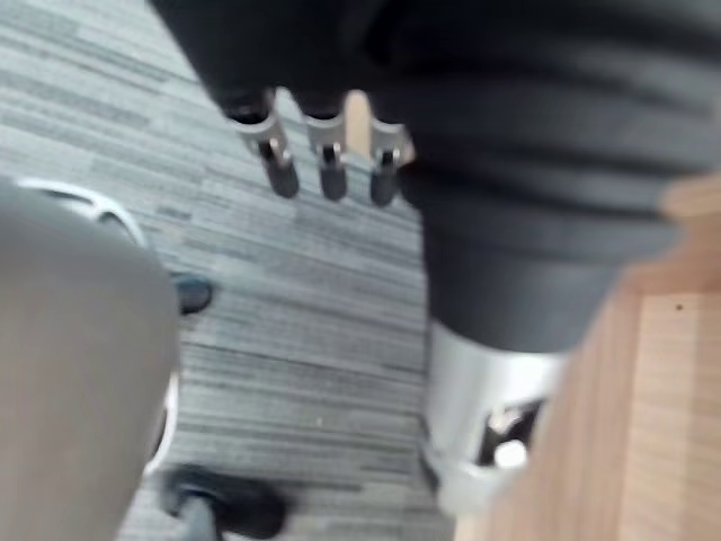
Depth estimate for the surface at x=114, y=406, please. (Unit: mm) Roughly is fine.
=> ~157 mm
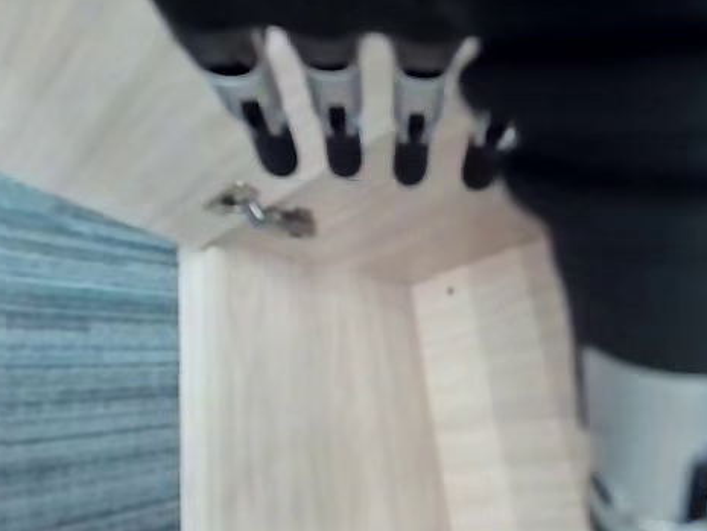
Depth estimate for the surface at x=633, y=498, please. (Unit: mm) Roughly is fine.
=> ~80 mm
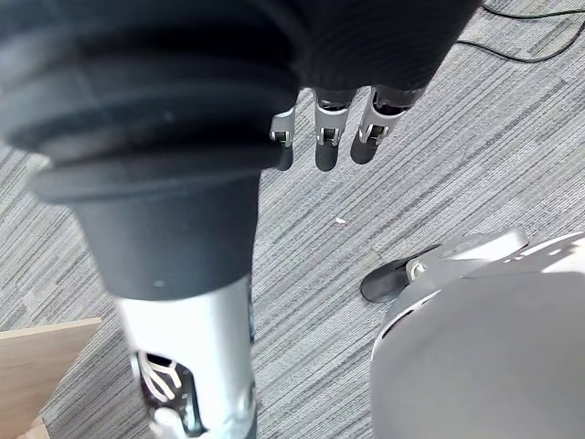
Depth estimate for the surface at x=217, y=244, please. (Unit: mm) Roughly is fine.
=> ~53 mm
